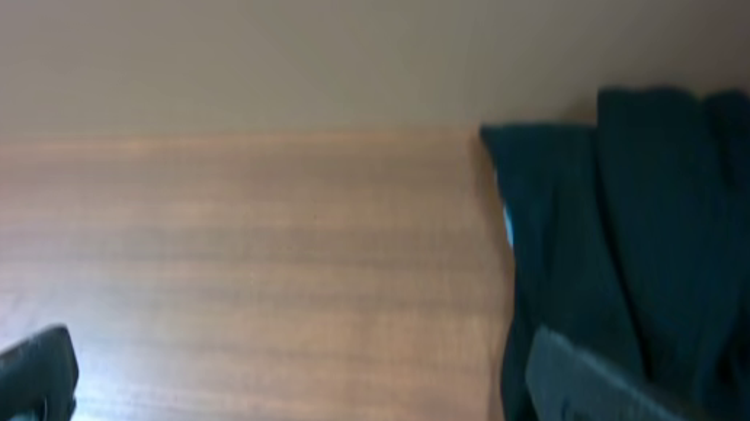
how far in front of the tool tip is the dark cloth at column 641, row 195, along the approach
[cm]

Approximately 27.2 cm.

Determine the left-right offset of the dark cloth from the fingertips. [cm]

I'd say 26.7 cm to the right.

